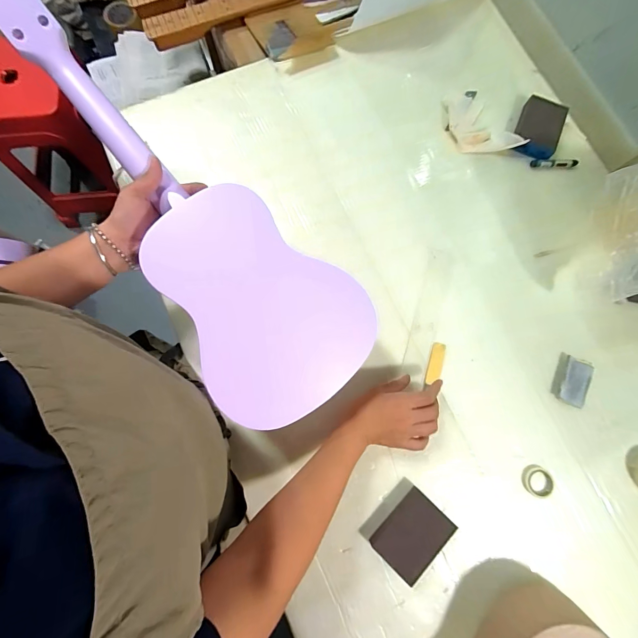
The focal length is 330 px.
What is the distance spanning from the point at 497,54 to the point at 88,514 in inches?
33.14

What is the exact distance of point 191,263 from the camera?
36.6 cm

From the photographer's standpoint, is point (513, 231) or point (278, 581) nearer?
point (278, 581)

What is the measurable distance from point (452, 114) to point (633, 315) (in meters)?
0.442

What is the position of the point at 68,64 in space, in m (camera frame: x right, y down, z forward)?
(-0.291, -0.295, 0.385)

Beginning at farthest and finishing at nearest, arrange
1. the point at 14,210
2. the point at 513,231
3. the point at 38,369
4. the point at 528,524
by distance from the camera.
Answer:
the point at 14,210
the point at 513,231
the point at 528,524
the point at 38,369

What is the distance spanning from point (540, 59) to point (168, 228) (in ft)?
2.342

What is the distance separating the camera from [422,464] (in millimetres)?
477

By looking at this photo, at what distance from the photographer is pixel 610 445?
1.623 feet

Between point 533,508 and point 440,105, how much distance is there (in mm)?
658

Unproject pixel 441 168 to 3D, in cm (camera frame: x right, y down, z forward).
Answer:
(20.7, -25.4, 56.1)

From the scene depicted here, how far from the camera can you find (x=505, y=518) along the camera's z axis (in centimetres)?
46.9

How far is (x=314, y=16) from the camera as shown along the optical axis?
0.636 meters

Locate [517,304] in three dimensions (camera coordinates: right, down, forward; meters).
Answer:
(0.311, -0.023, 0.522)

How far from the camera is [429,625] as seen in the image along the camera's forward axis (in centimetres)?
43.6

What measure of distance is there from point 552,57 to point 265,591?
88.1 centimetres

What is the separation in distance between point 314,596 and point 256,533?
204 mm

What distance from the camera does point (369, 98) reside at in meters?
0.585

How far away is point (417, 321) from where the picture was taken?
20.46 inches

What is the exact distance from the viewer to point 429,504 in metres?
0.459

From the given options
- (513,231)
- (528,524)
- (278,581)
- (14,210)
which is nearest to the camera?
(278,581)

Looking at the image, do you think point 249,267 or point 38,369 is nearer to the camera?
point 38,369

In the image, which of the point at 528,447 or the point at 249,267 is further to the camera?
the point at 528,447
